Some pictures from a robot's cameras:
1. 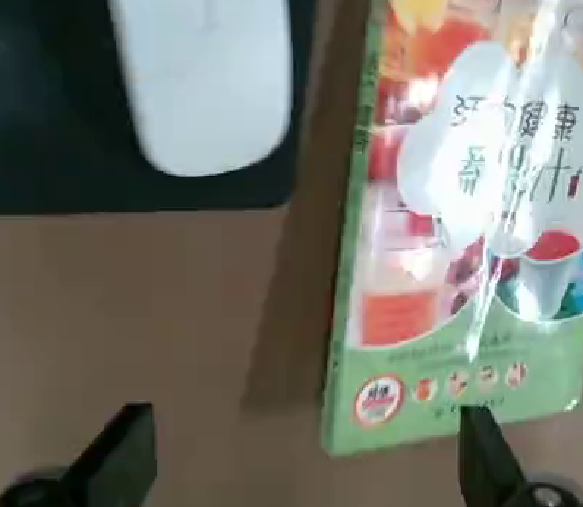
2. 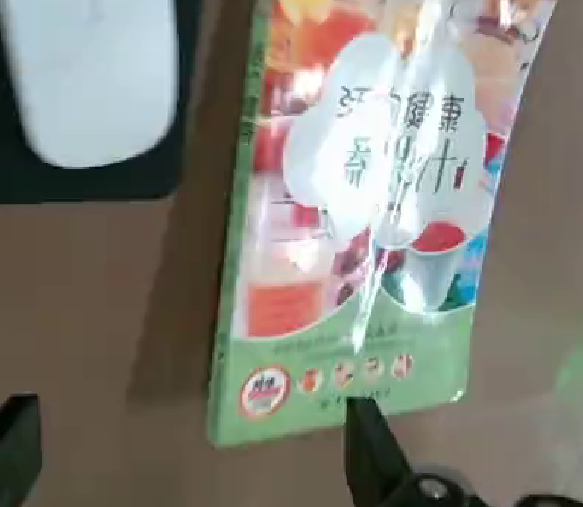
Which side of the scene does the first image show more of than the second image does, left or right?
left

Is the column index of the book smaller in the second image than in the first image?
yes

